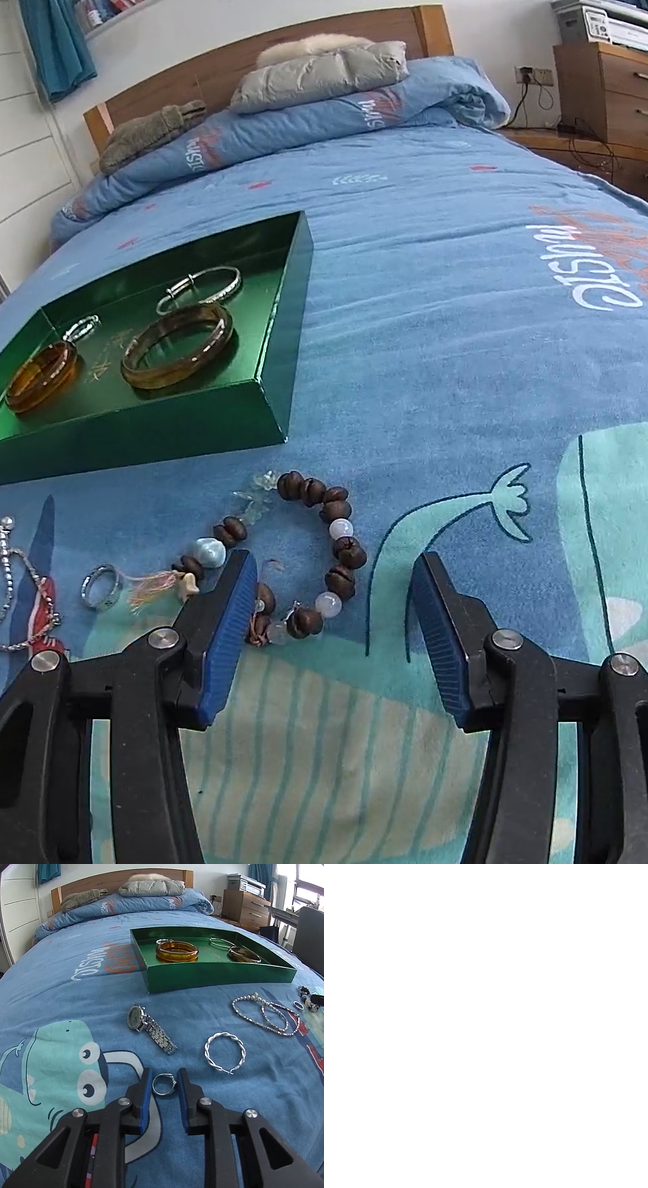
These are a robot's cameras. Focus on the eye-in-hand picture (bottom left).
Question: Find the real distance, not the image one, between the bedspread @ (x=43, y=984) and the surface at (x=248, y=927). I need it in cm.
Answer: 197.5

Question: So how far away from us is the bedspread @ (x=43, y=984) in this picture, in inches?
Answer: 8.5

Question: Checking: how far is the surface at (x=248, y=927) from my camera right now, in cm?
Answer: 131.1

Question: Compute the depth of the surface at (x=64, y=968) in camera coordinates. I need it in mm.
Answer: 247

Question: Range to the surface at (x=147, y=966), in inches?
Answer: 5.9

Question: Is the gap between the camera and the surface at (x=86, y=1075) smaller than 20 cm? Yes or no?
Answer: Yes

